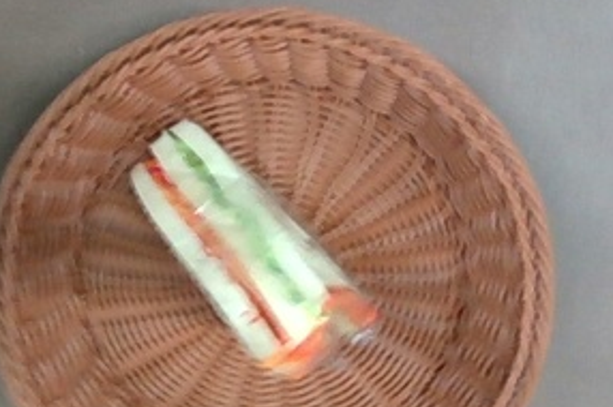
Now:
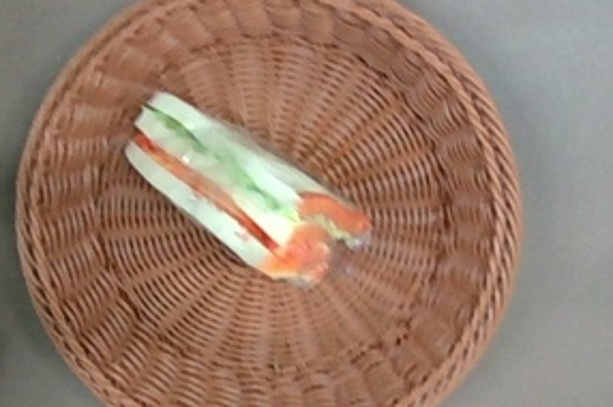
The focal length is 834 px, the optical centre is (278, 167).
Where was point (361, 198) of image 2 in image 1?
[374, 287]
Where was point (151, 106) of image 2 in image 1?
[173, 132]
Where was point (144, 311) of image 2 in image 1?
[106, 348]
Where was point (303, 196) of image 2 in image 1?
[331, 290]
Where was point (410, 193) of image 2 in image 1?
[427, 295]
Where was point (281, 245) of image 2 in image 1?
[294, 340]
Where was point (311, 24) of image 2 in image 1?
[372, 90]
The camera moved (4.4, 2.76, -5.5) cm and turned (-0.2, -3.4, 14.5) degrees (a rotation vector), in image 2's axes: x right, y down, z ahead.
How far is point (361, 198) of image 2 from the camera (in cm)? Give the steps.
In image 1: (374, 287)
Lens distortion: small
Without the rotation = (374, 287) rotated by (0.2, 3.4, -14.5) degrees = (451, 251)
Disparity in x = 451 - 361 = 90 px
Pixels from centre = 451 - 278 = 173 px
Depth = (focal length × move right - pixels from centre × move ahead) / disparity = (834 × 4.4 - 173 × (-5.5)) / 90 = (3669.6 - (-951.5)) / 90 = 4621.1 / 90 = 51.3 cm
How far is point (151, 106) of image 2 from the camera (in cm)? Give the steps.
In image 1: (173, 132)
Lens distortion: small
Without the rotation = (173, 132) rotated by (0.2, 3.4, -14.5) degrees = (217, 150)
Disparity in x = 217 - 151 = 66 px
Pixels from centre = 217 - 278 = -61 px
Depth = (focal length × move right - pixels from centre × move ahead) / disparity = (834 × 4.4 - (-61) × (-5.5)) / 66 = (3669.6 - 335.5) / 66 = 3334.1 / 66 = 50.5 cm
